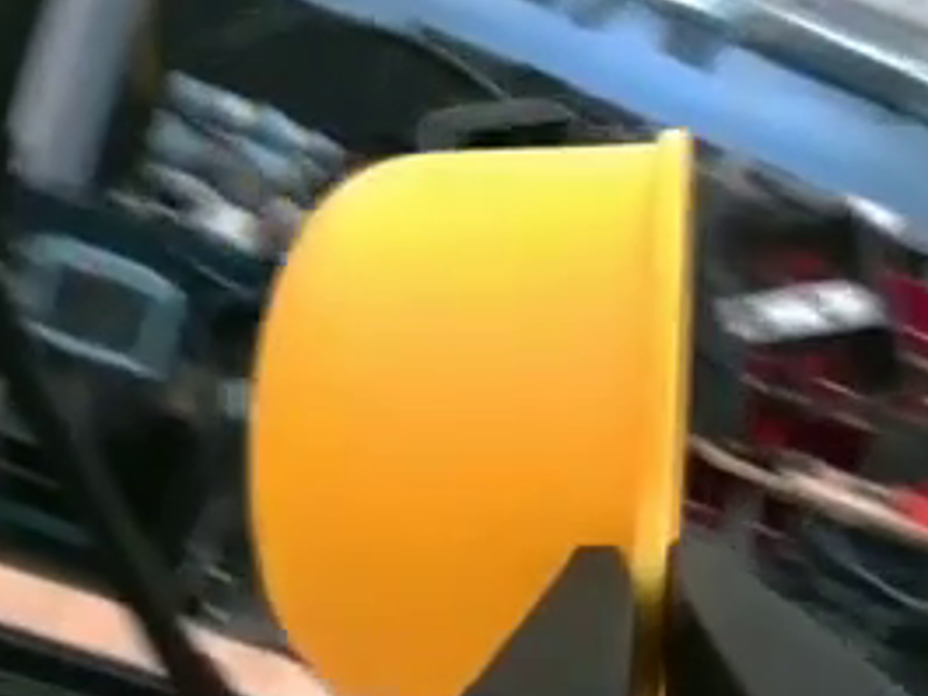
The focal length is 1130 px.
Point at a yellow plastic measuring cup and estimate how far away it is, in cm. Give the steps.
Position in the image: (478, 327)
Opposite edges: (254, 416), (685, 429)
Size in the image = √((685 − 254)² + (429 − 416)²) = 431 px
True size ≈ 4.5 cm
Depth = focal length × true size ÷ size in the image = 1130 × 4.5 ÷ 431 = 11.8 cm
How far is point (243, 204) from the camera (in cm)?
273.6
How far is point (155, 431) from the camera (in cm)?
279.5
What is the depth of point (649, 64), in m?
4.958
